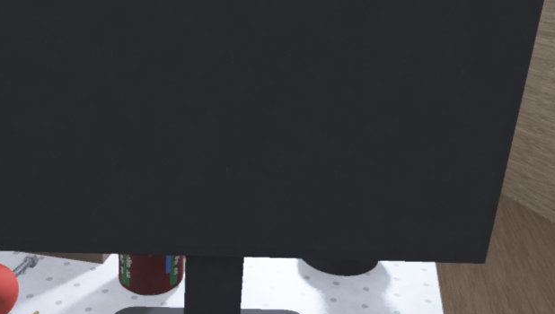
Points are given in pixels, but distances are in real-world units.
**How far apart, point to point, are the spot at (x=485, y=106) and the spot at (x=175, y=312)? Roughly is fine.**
~39 centimeters

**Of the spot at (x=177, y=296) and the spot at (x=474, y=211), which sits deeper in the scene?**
the spot at (x=177, y=296)

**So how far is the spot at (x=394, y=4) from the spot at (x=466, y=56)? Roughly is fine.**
~8 centimeters

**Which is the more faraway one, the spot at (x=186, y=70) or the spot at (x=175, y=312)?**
the spot at (x=175, y=312)

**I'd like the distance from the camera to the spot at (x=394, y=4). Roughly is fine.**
~42 centimeters

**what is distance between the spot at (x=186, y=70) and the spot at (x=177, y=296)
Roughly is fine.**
~32 centimeters

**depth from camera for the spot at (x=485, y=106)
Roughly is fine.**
~46 centimeters

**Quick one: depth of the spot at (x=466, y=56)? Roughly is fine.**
~44 centimeters

